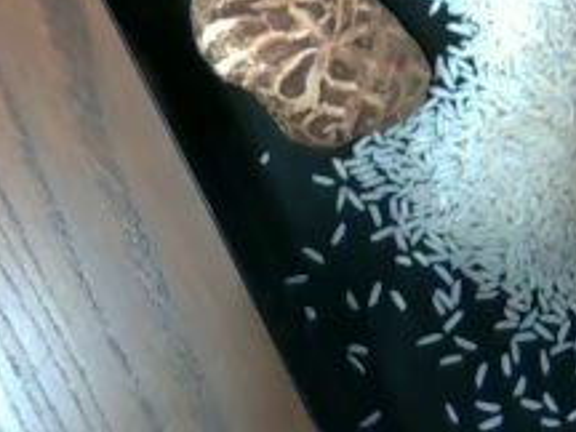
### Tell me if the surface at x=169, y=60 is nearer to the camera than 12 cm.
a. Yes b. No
b

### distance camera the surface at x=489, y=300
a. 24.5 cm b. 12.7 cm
a

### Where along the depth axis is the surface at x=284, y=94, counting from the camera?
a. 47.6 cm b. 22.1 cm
b

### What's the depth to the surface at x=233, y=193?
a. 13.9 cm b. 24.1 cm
b

